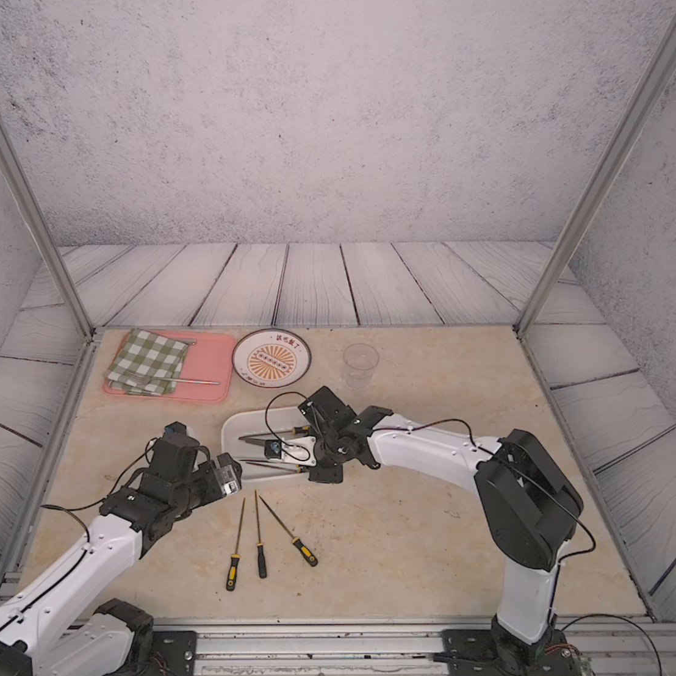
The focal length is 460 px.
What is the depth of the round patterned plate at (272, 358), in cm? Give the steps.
Physical span ≈ 20.1 cm
Edge pixels: (232, 358), (312, 358)
Apparent span = 312 − 232 = 80 px
Depth = focal length × physical span ÷ apparent span = 460 × 20.1 ÷ 80 = 115.6 cm
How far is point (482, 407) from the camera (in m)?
1.075
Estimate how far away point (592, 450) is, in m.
1.006
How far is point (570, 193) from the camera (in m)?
0.983
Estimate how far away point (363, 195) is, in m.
0.992
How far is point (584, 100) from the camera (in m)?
0.850
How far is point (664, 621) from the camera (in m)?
0.824
